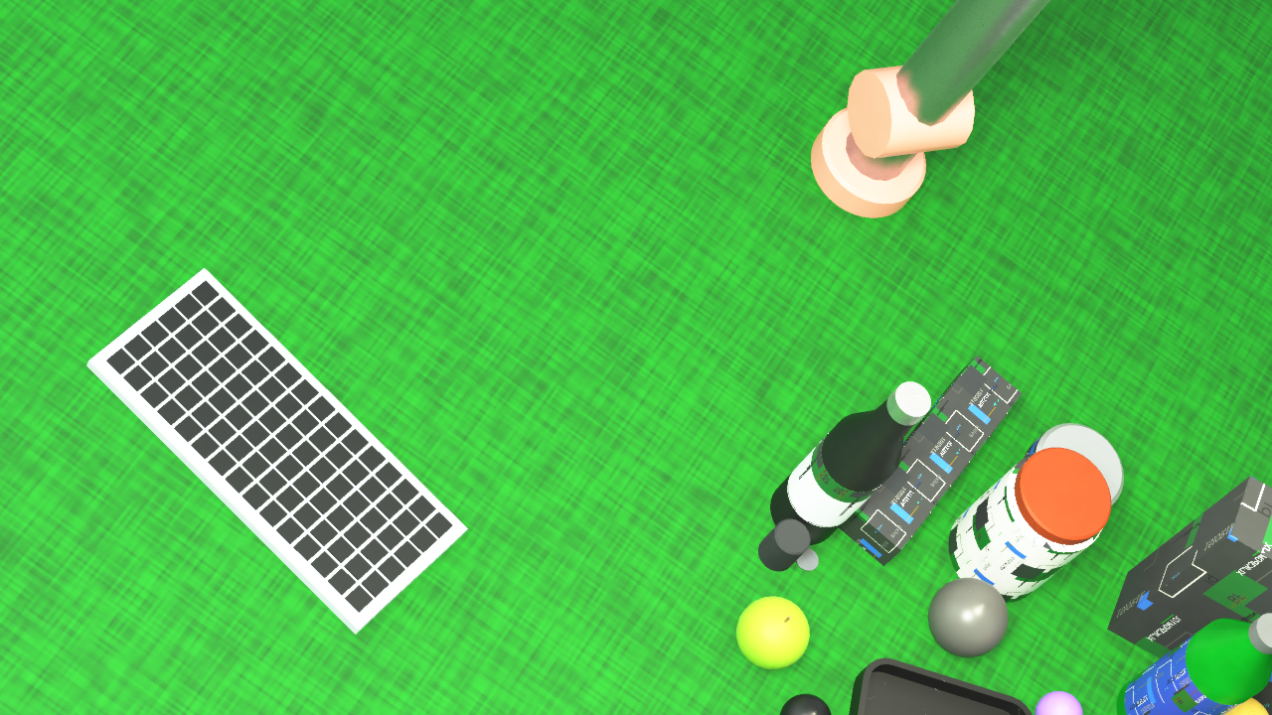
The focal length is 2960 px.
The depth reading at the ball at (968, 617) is 243 cm.
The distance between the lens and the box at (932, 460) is 251 cm.
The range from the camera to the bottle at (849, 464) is 236 cm.
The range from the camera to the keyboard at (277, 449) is 234 cm.
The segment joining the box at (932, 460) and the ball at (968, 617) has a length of 15 cm.
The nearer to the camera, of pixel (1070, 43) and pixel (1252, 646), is pixel (1252, 646).
